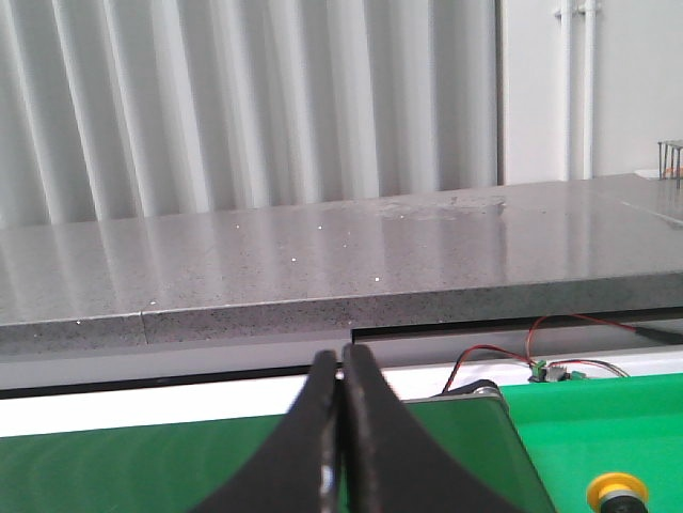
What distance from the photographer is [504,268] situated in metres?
0.597

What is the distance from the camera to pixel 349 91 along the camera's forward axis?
3.361 ft

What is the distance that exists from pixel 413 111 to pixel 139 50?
54.3 cm

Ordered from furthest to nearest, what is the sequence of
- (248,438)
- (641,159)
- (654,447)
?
(641,159) > (654,447) > (248,438)

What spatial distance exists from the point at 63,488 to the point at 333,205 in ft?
2.548

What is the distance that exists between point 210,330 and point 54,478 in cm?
23.2

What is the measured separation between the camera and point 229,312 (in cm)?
56.8

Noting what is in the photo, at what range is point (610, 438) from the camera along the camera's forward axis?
0.437 meters

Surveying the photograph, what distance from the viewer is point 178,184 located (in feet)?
3.563

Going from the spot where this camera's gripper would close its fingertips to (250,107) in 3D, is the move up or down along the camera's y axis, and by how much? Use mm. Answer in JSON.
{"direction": "up", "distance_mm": 296}

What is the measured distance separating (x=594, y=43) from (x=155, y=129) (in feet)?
2.860

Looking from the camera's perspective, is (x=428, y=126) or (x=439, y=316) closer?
(x=439, y=316)

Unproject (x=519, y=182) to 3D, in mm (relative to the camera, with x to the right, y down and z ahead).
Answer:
(377, -129, 1099)

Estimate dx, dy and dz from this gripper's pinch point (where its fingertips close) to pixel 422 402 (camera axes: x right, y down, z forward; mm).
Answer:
(60, 87, 280)

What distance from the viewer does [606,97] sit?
3.440 feet

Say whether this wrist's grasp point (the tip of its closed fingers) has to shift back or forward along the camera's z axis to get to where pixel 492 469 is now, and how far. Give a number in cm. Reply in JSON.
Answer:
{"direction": "forward", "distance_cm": 20.8}

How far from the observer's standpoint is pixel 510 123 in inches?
41.90

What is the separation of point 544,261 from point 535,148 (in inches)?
21.33

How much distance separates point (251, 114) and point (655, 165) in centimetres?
82.3

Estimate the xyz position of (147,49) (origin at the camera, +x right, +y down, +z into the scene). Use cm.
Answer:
(-36.6, -37.4, 102.0)

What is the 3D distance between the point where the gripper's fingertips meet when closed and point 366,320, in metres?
0.452

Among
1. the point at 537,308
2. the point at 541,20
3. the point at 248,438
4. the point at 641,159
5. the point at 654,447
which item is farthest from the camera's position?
the point at 641,159

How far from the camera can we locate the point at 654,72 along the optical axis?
1.034 m

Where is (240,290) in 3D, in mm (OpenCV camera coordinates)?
(-114, 54, 615)

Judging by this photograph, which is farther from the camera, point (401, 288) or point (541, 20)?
point (541, 20)

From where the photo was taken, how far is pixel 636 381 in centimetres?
46.4

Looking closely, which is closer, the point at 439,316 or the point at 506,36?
the point at 439,316
